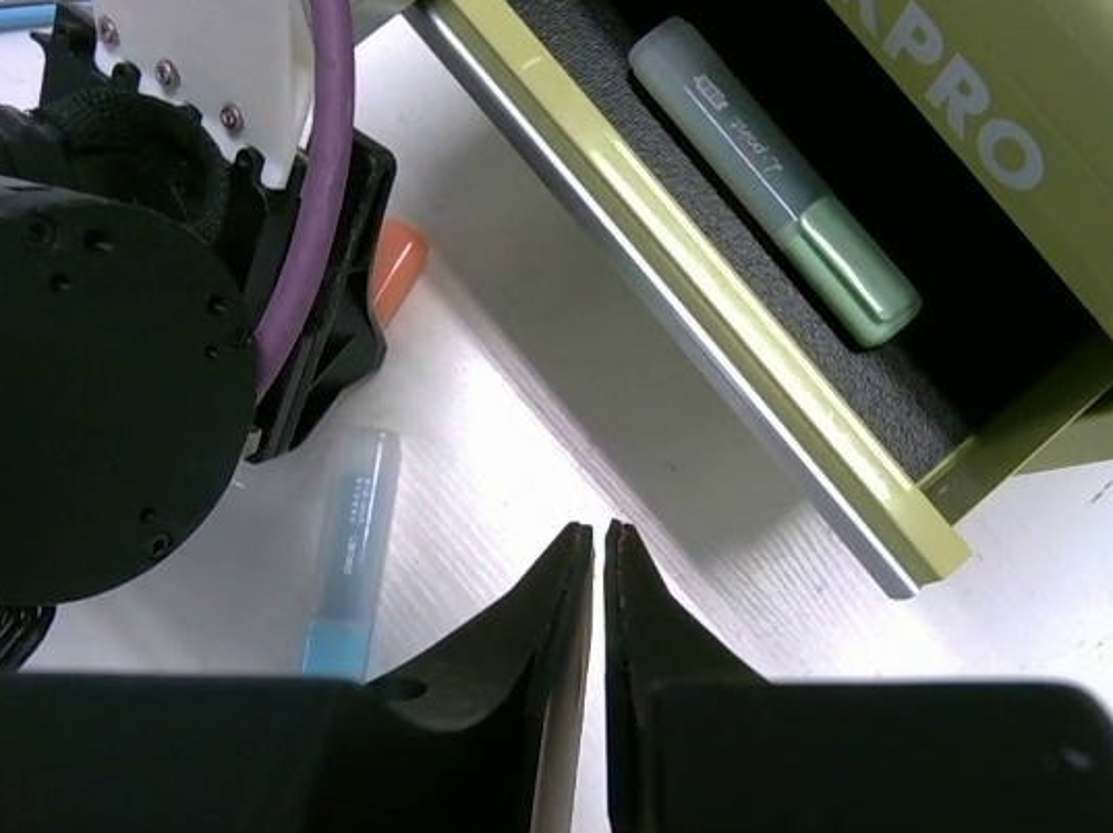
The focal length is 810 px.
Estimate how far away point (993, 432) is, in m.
0.246
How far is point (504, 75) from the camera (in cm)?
19.3
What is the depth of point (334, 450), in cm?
31.6
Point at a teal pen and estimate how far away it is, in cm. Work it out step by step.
Pixel: (780, 183)
Endpoints: (646, 33), (898, 331)
Size in the image = √((898 - 646)² + (331 - 33)²) = 390 px
True size ≈ 11.8 cm
Depth = focal length × true size / size in the image = 810 × 11.8 / 390 = 24.5 cm
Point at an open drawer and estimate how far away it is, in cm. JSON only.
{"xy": [759, 355], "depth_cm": 19.1}
